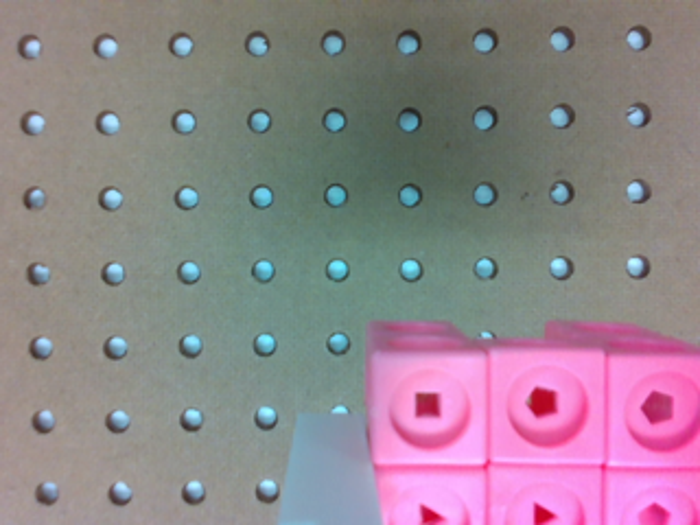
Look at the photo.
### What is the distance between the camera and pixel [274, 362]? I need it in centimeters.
23.0cm

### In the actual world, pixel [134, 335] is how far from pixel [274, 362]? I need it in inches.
1.9in

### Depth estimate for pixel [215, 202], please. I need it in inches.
8.9in

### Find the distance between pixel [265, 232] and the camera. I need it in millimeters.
227mm

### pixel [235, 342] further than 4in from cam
Yes

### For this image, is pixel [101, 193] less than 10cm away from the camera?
No

